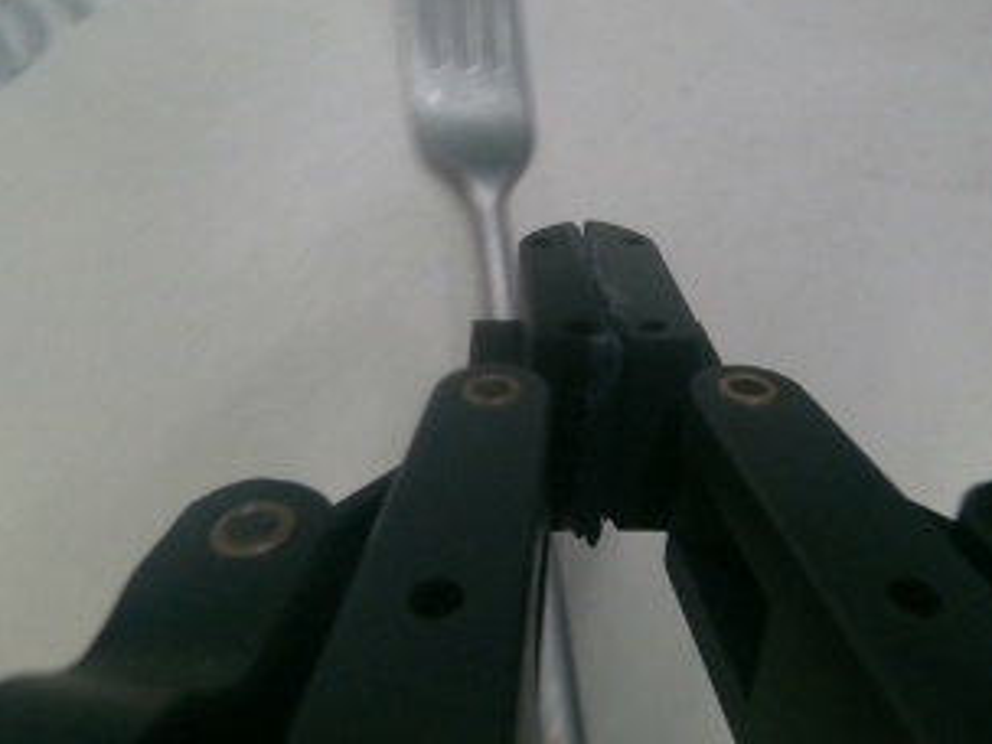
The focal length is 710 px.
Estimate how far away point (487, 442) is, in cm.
7.2
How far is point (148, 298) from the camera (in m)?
0.118
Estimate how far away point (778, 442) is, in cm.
7.2
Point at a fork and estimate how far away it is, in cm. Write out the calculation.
Location: (471, 99)
Endpoints: (419, 140), (530, 140)
Size in pixels = 530 - 419 = 111 px
Physical size: about 2.1 cm
Depth = focal length * physical size / size in pixels = 710 * 2.1 / 111 = 13.4 cm
